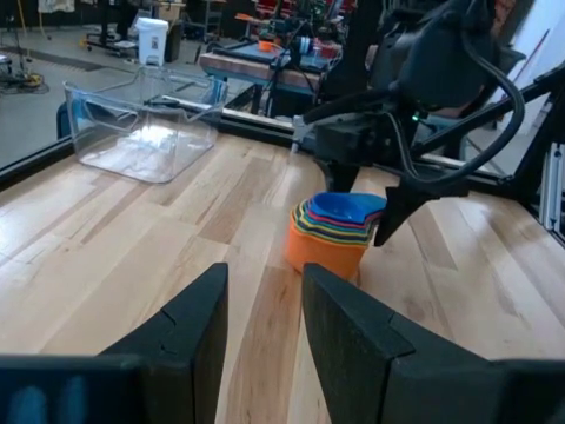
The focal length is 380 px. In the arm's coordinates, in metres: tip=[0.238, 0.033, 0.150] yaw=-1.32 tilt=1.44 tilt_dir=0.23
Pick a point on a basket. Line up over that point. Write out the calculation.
Basket: pixel (145, 124)
Spot straight below the gripper: below the image
Offset right in the image ≈ -0.119 m
Offset up in the image ≈ 0.401 m
Image right, in the arm's axes = (cos(yaw), sin(yaw)) = (cos(-1.32), sin(-1.32)) = (0.248, -0.969)
Image up, in the arm's axes = (-sin(yaw), cos(yaw)) = (0.969, 0.248)
Move = offset right × image right + offset up × image up = -0.119 × (0.248, -0.969) + 0.401 × (0.969, 0.248) = (0.359, 0.215) m
Target = tip + move = (0.238, 0.033) + (0.359, 0.215) = (0.597, 0.248) m
Distance to move = √(0.359² + 0.215²) = 0.418 m
Lined up to begin with (within 0.02 m)? 0.418 ≥ 0.02, so no
